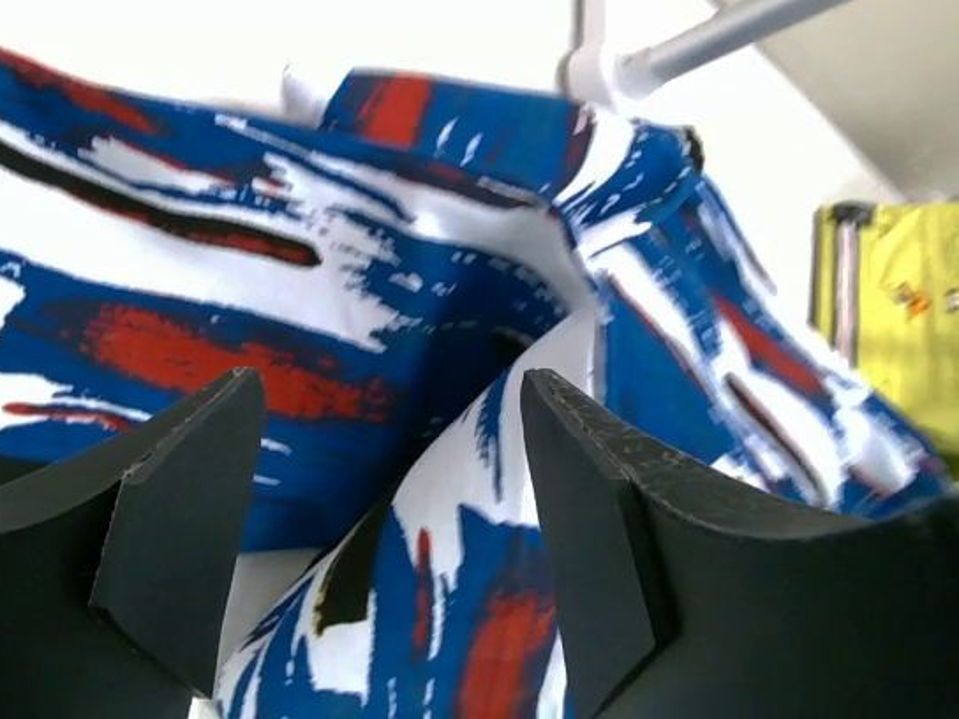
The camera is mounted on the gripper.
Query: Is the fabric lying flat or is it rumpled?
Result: Rumpled and folded over
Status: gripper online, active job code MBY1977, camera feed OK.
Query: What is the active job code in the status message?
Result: The active job code is MBY1977.
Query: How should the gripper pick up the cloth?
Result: Pinch a raised fold of the cloth gently between the fingers and lift it slowly so it doesn't snag.
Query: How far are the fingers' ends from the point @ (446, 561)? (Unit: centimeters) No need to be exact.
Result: 9 centimetres
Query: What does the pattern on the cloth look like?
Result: It has irregular, brushstroke-like streaks and patches in blue, white, red and black.
